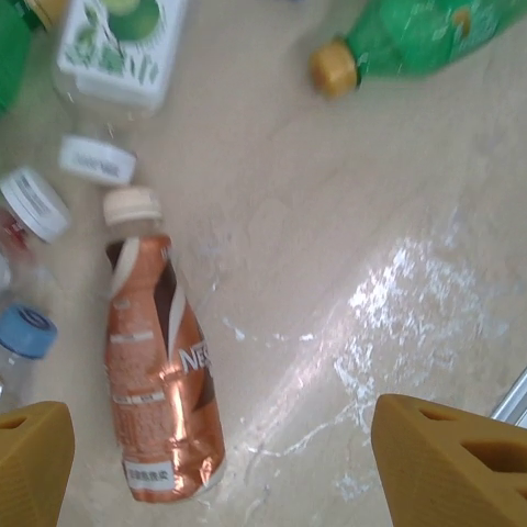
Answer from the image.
### Should a stitched panorama frame go on the right or left edge to reveal more space on the loose white cap at (97, 163)'s side of the gripper?
left

### Which way should the camera pan to bring the crushed brown bottle at (158, 373) to the centre of the view, right or left?
left

